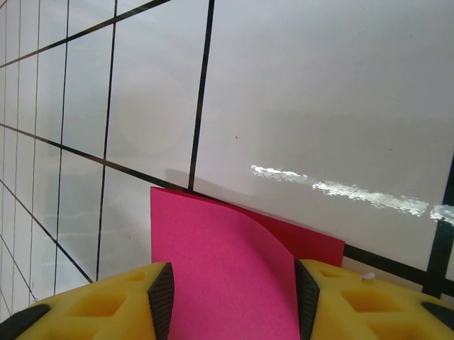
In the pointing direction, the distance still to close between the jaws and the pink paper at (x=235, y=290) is 1.2 centimetres.
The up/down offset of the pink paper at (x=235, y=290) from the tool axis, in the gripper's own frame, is 2.1 centimetres down.
